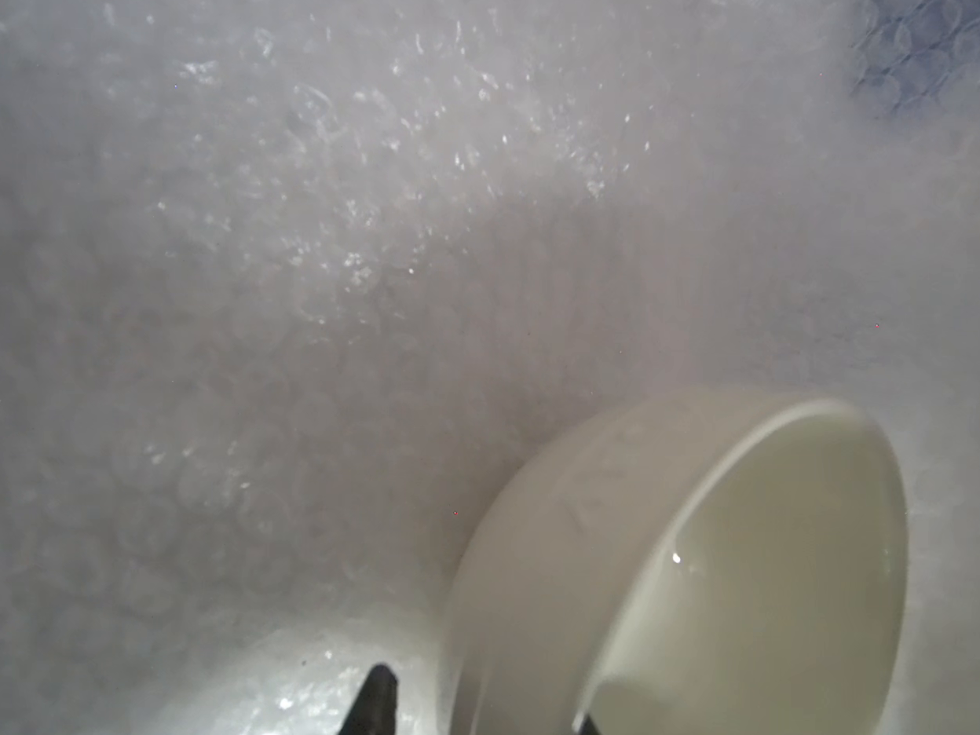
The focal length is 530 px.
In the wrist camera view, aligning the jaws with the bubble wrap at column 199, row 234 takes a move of 4.4cm left and 7.0cm up.
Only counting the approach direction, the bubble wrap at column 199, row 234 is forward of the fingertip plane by 2.8cm.
